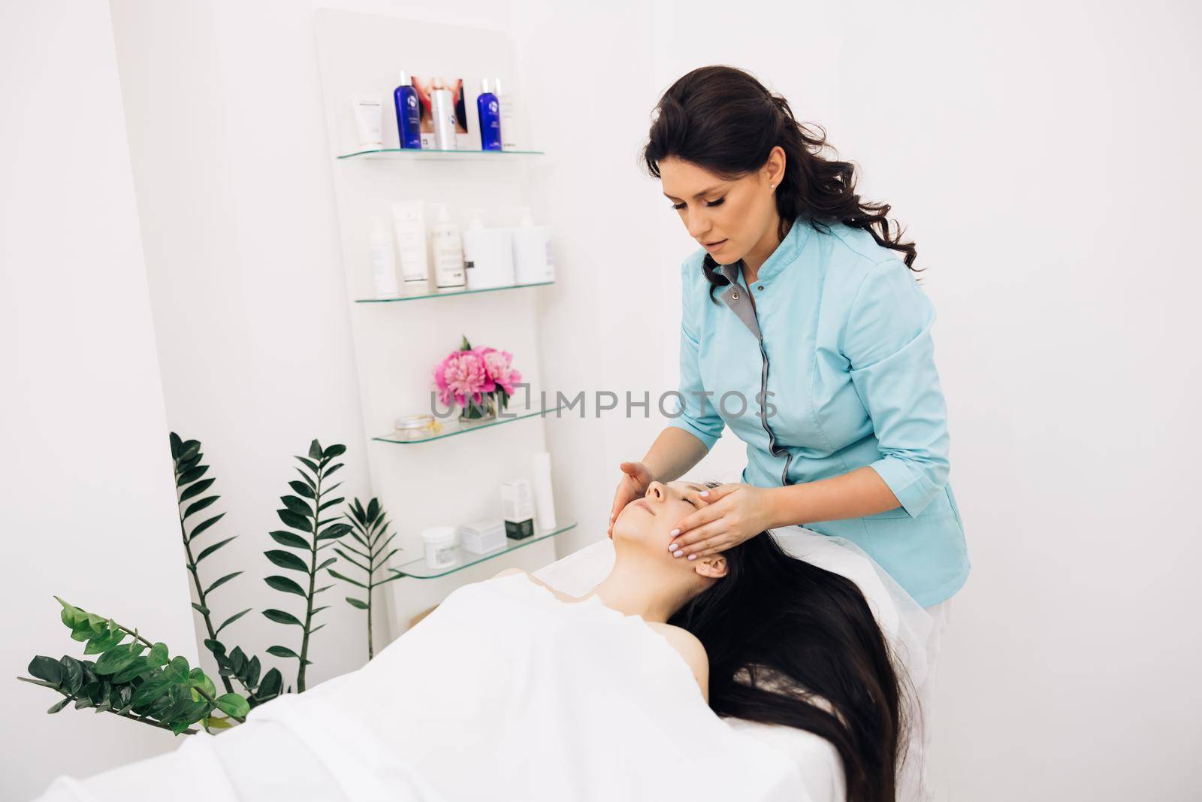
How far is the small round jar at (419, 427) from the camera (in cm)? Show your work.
Edges: (395, 430), (442, 424)
Actual size: about 11.4 cm
Apparent size = sqrt((442 - 395)^2 + (430 - 424)^2) = 47 px
Focal length: about 790 px
Depth = focal length * actual size / apparent size = 790 * 11.4 / 47 = 191.6 cm
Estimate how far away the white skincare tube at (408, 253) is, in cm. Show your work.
Edges: (407, 201), (416, 294)
Actual size: about 21.5 cm
Apparent size = sqrt((416 - 407)^2 + (294 - 201)^2) = 93 px
Depth = focal length * actual size / apparent size = 790 * 21.5 / 93 = 182.6 cm
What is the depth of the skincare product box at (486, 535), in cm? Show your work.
Edges: (459, 538), (507, 538)
Actual size: about 12.2 cm
Apparent size = 507 - 459 = 48 px
Depth = focal length * actual size / apparent size = 790 * 12.2 / 48 = 200.8 cm
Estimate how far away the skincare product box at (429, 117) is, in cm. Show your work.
Edges: (434, 76), (434, 149)
Actual size: about 16.9 cm
Apparent size = 149 - 76 = 73 px
Depth = focal length * actual size / apparent size = 790 * 16.9 / 73 = 182.9 cm
